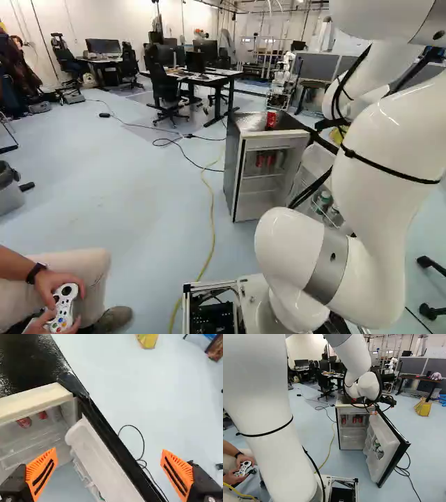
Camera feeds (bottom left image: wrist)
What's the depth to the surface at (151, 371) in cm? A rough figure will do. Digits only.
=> 173
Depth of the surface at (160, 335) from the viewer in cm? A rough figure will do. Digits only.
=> 223
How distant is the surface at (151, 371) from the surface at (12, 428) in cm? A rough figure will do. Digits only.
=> 162
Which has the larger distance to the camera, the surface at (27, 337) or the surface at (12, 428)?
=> surface at (12, 428)
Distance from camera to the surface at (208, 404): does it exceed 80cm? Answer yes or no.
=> Yes
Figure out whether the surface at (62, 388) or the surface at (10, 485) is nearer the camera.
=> surface at (10, 485)
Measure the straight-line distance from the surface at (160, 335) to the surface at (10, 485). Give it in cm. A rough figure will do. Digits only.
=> 271
